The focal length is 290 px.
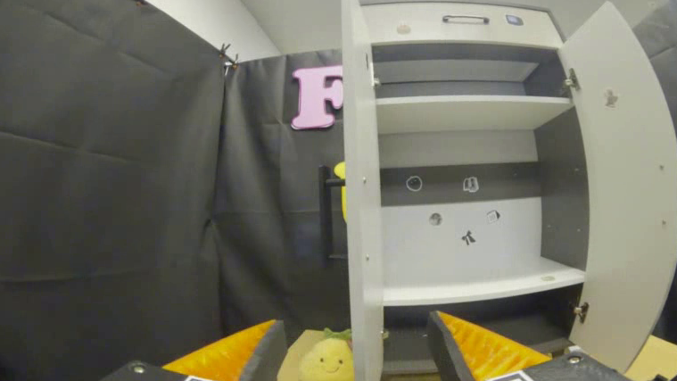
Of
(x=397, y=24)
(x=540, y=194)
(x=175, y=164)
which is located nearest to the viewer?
(x=397, y=24)

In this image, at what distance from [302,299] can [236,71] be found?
1.25 metres

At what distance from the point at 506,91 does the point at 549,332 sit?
83.9 centimetres

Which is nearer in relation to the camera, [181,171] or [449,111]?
[449,111]

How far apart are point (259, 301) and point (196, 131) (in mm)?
917

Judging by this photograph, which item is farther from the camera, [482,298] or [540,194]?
[540,194]

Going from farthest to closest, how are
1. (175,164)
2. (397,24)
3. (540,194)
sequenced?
(175,164), (540,194), (397,24)

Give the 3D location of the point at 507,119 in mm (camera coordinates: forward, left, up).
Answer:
(627, -440, 208)

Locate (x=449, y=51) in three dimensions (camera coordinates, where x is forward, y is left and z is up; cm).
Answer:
(57.4, -26.6, 38.0)

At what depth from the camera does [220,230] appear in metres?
1.14

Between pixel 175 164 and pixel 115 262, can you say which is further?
pixel 175 164

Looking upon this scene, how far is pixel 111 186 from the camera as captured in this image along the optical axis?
78.6 cm

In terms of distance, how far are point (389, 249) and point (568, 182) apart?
52.2 centimetres

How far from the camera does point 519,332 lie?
0.59 meters

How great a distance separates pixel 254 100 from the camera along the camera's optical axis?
121.2cm

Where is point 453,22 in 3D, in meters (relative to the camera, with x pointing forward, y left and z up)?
(0.492, -0.251, 0.420)

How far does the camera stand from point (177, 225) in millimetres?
1073

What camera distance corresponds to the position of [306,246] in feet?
3.63

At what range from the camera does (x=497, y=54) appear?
0.56 meters

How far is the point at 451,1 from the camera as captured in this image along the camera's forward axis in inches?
19.34

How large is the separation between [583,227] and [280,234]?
40.76 inches

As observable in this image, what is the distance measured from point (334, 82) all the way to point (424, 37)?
0.70 meters

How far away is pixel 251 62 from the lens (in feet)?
4.20
